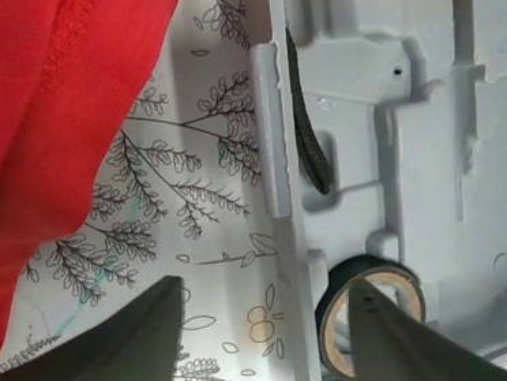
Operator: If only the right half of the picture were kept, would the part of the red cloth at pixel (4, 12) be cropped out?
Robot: yes
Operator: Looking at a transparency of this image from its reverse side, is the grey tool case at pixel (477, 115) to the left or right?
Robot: left
